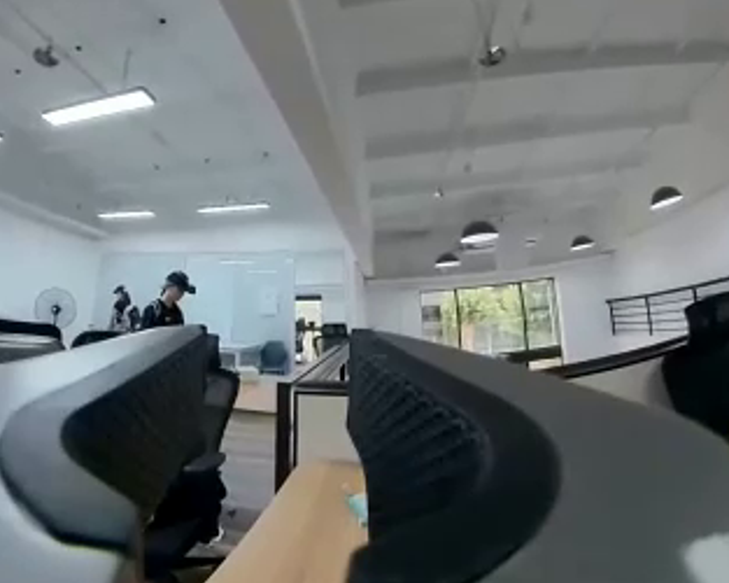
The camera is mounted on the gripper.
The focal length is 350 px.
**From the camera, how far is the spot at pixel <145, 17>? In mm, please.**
1997 millimetres

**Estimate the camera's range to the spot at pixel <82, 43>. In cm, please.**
208.1 centimetres

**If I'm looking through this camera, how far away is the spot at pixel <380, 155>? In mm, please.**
5058 millimetres

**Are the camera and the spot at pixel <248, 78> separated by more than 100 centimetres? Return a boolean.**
true

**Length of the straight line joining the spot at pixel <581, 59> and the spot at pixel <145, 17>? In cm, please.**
482.9 centimetres

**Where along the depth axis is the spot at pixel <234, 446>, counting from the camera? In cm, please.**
356.0 centimetres

